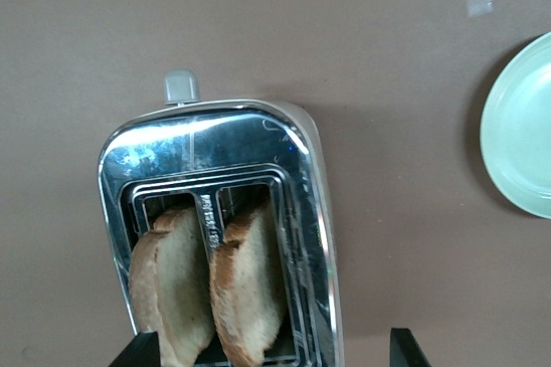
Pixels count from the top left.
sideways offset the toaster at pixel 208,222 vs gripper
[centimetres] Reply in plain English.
The lateral shift required before the jaws line up with the toaster at pixel 208,222 is 5.2 cm to the left.
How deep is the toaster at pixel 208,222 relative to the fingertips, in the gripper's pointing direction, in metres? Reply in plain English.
Counting only the direction the gripper points, the toaster at pixel 208,222 is ahead of the jaw tips by 0.100 m.
